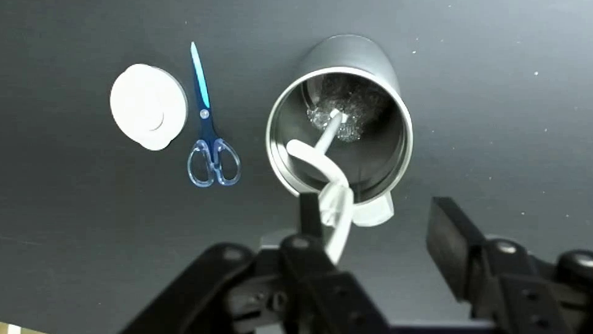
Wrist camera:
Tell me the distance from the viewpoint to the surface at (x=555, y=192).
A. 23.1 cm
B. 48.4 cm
B
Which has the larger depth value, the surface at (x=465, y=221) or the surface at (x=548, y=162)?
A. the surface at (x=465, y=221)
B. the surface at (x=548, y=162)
B
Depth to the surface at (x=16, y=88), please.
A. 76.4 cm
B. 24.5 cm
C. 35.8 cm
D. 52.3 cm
D
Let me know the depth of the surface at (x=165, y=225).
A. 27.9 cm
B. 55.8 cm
B
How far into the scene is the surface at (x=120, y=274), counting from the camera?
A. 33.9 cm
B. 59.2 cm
B
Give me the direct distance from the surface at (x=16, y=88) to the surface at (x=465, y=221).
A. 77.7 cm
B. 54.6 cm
B
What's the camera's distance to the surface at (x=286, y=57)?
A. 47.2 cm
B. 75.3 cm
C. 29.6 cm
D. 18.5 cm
A
